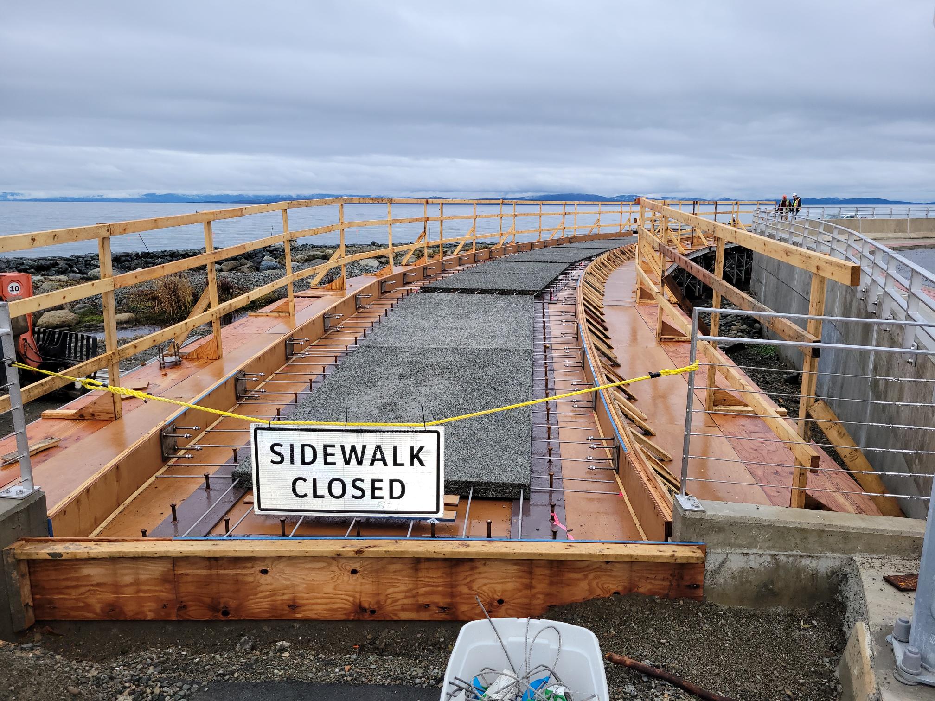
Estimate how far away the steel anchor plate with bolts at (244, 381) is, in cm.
603.1
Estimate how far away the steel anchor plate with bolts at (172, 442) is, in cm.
481.6
